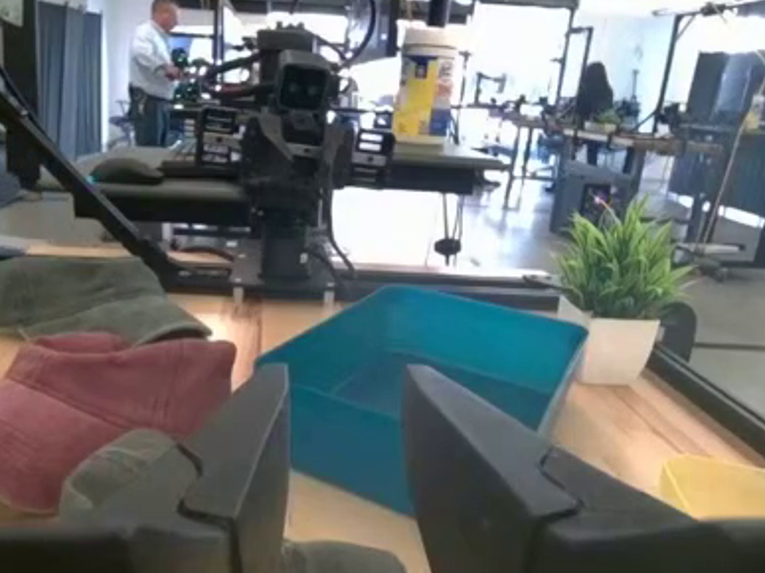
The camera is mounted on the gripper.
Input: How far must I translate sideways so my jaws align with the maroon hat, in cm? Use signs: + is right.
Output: -14.6
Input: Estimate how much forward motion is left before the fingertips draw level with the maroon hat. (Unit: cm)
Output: 27.6
